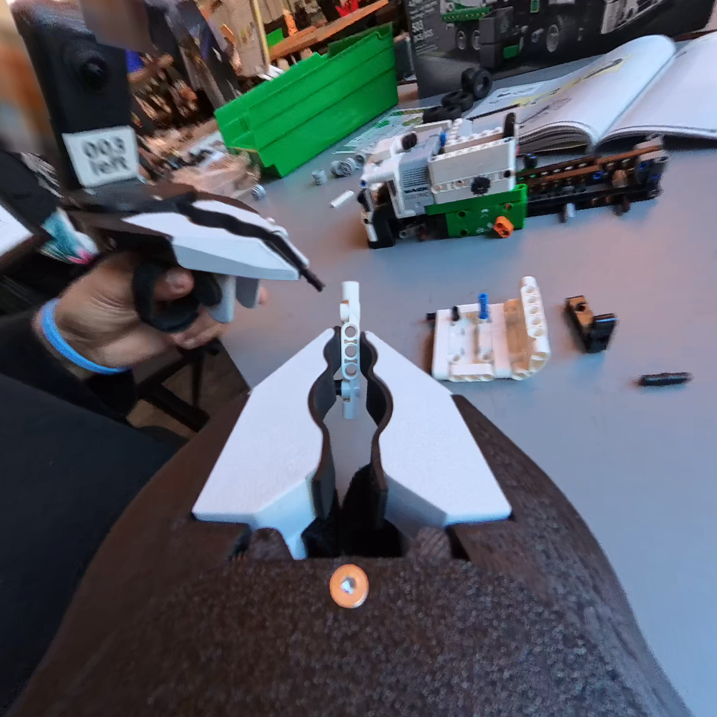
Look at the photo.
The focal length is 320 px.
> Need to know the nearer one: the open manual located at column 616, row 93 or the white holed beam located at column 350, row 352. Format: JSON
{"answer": "white holed beam"}
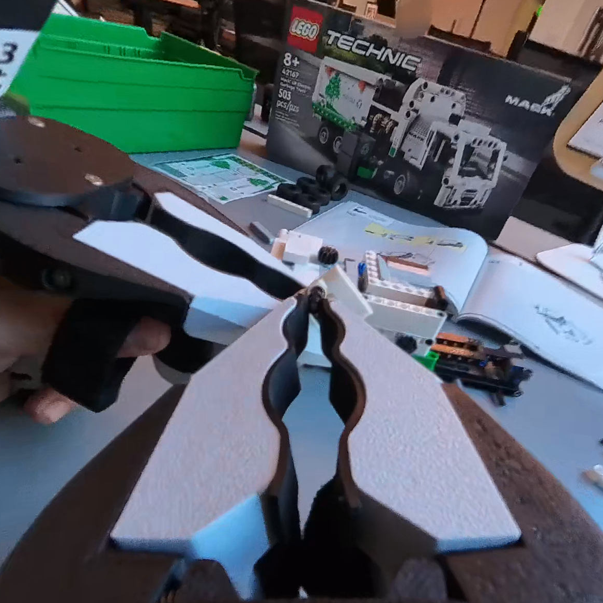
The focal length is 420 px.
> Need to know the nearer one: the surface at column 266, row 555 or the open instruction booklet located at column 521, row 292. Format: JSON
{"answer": "surface at column 266, row 555"}
